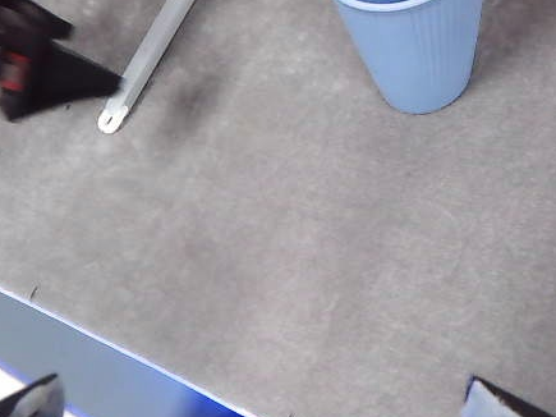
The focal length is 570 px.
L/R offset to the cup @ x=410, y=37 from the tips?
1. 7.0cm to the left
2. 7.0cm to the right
2. 7.0cm to the right
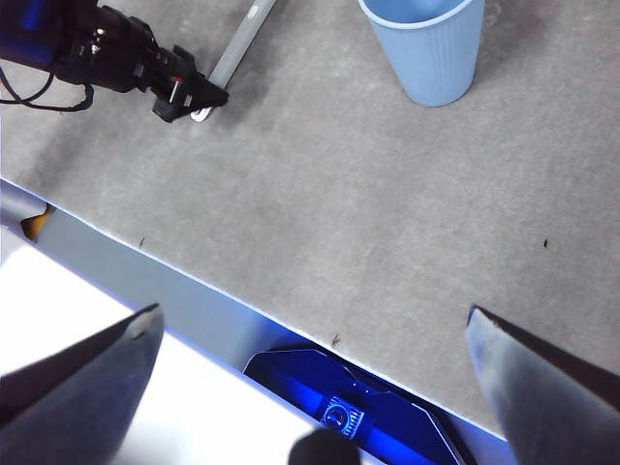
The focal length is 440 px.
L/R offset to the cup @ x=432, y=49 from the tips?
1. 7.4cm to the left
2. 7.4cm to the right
2. 7.4cm to the right
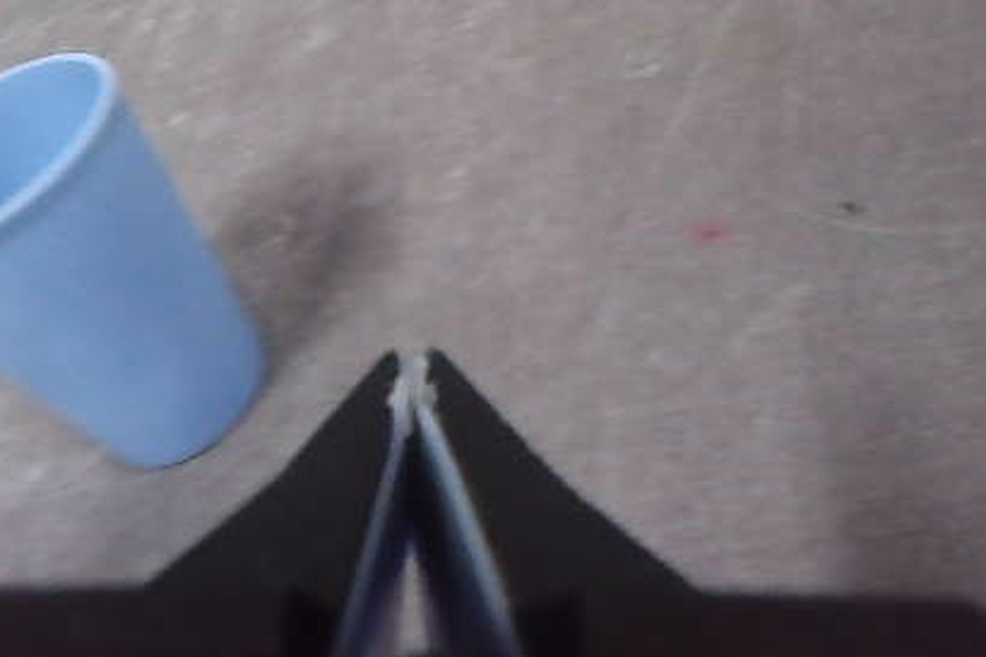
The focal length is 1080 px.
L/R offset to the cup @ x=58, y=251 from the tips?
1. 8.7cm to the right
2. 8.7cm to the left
2. 8.7cm to the left
